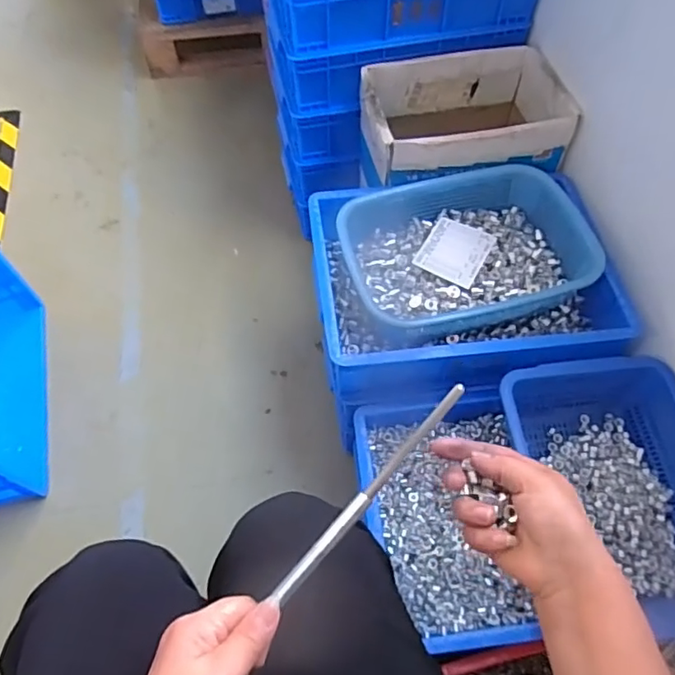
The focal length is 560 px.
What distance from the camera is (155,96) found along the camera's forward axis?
56.42 inches

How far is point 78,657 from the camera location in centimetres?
40.8

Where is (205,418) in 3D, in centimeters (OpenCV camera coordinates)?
(-23.8, 14.6, 100.7)

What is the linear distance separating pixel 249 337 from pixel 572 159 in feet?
2.137

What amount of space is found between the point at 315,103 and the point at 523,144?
1.162ft

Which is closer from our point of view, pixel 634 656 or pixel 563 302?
pixel 634 656

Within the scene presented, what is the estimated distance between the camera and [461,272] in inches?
31.14

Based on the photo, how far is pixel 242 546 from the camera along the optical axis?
1.584 feet

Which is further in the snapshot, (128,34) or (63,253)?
(128,34)

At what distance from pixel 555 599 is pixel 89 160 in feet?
4.564

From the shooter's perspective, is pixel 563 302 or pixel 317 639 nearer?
pixel 317 639

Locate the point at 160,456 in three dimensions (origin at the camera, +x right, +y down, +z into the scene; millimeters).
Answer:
(-304, 204, 959)

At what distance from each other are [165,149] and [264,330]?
55.0 centimetres

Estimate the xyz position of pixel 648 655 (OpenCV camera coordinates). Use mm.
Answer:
(198, 202, 355)

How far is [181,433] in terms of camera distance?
988mm

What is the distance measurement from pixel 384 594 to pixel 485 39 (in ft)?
2.856

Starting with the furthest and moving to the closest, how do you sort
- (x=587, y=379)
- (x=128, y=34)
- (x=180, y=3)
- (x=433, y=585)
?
(x=128, y=34) > (x=180, y=3) > (x=587, y=379) > (x=433, y=585)

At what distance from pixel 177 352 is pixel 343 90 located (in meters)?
0.569

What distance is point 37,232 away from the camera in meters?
1.243

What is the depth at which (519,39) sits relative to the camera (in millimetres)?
944

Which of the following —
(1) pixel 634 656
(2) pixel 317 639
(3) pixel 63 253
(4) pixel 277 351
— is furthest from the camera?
(3) pixel 63 253

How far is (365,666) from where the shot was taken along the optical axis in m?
0.466

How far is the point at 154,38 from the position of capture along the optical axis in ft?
4.817
